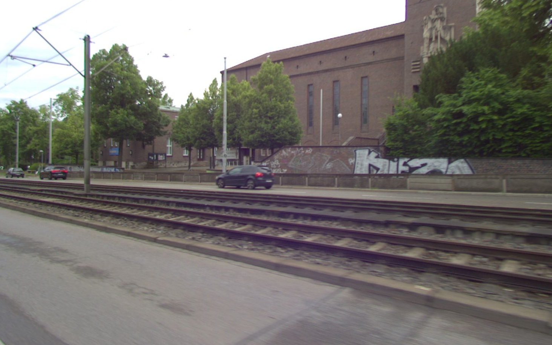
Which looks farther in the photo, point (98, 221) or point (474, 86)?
point (474, 86)

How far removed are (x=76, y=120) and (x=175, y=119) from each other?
2184cm

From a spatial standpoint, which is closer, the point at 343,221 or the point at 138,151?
the point at 343,221

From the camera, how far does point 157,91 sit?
5020 centimetres

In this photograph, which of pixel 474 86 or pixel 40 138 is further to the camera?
pixel 40 138

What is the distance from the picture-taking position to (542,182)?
15916 millimetres

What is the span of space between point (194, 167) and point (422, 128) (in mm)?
43347

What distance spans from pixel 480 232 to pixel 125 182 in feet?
119

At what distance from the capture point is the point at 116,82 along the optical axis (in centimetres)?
4571

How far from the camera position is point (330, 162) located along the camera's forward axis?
24635 millimetres

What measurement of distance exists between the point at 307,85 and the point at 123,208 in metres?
47.3

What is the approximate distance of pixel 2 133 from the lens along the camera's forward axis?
77981mm

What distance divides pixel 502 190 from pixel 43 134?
7740 centimetres

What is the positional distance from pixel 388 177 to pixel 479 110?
5.34 metres

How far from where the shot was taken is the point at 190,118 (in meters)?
48.0

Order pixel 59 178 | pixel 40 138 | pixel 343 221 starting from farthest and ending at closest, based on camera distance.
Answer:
1. pixel 40 138
2. pixel 59 178
3. pixel 343 221

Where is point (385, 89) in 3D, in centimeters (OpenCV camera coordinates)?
(1427, -1053, 4899)

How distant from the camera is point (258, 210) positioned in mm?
10931

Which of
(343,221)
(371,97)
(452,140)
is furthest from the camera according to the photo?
(371,97)

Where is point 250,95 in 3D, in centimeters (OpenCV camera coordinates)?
(-295, -854, 4237)

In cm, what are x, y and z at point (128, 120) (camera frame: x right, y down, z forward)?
(-1761, -602, 4427)

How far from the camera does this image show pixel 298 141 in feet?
124

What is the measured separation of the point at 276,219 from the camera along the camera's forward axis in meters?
9.92
